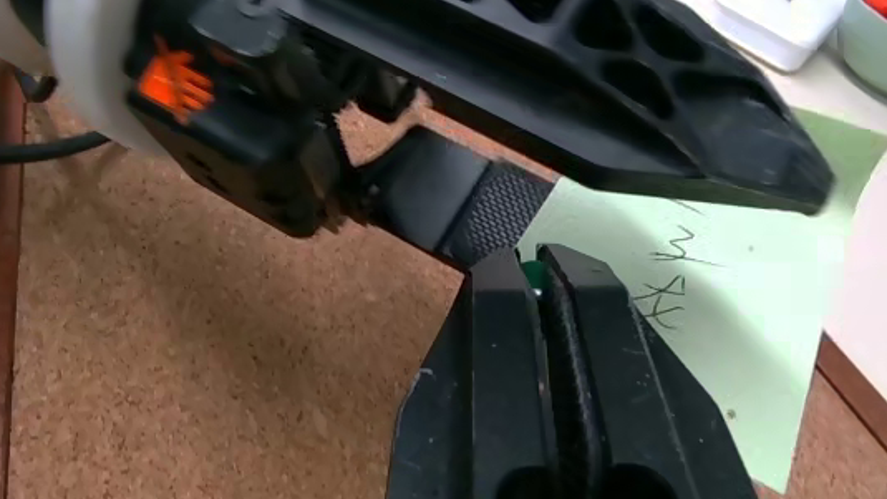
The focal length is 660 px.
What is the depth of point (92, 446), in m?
0.15
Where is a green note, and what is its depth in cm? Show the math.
Location: (731, 282)
Edges: (534, 221), (826, 311)
Apparent size = √((826 − 534)² + (311 − 221)²) = 306 px
Real size ≈ 5.6 cm
Distance from the camera = focal length × real size ÷ apparent size = 660 × 5.6 ÷ 306 = 12.1 cm
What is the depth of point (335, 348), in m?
0.19
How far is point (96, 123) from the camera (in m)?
0.11
